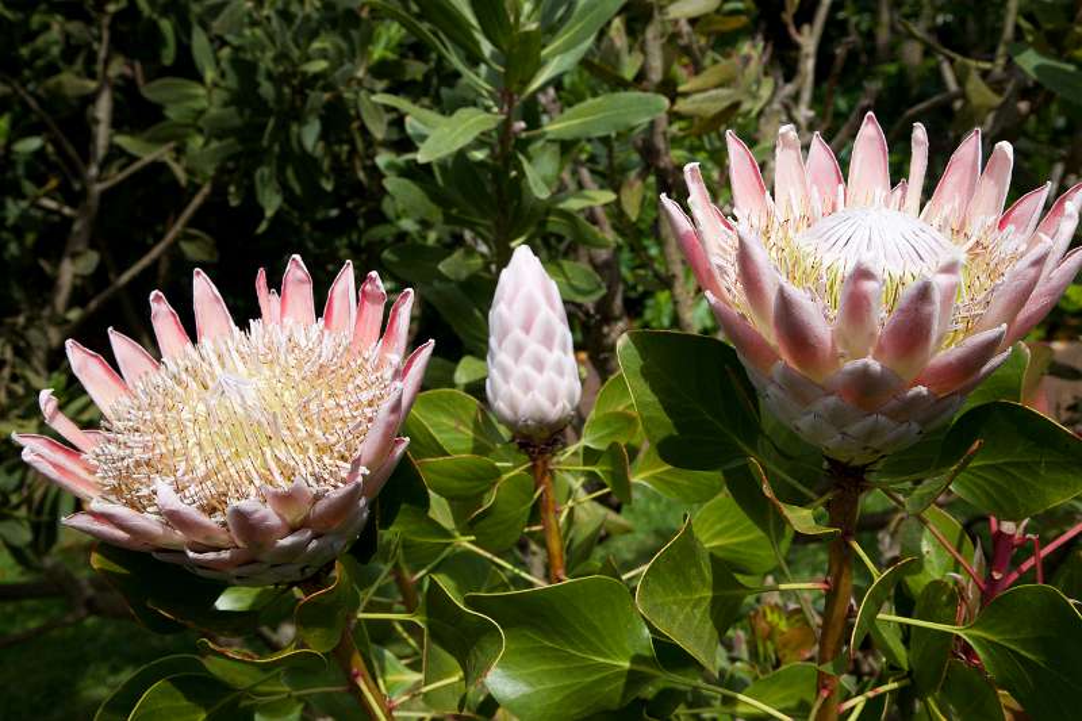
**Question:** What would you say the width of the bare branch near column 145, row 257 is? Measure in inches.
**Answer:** Just about 0.5 inches.

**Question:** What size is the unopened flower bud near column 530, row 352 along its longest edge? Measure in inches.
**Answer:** My estimate is 3.6 inches.

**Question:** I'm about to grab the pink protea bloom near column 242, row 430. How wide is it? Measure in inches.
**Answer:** My estimate is 6.8 inches.

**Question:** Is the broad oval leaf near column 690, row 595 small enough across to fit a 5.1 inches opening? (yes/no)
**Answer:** Yes.

